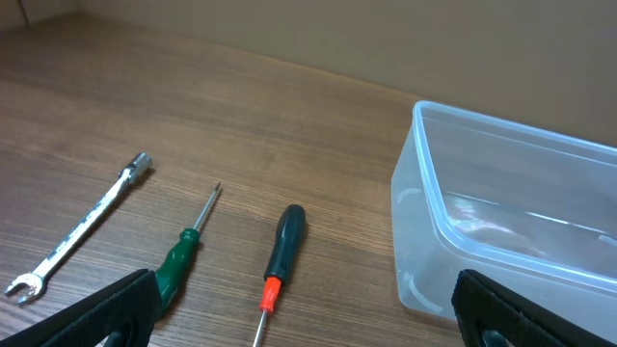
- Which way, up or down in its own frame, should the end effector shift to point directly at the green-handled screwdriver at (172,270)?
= down
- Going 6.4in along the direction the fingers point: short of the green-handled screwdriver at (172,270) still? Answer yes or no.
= no
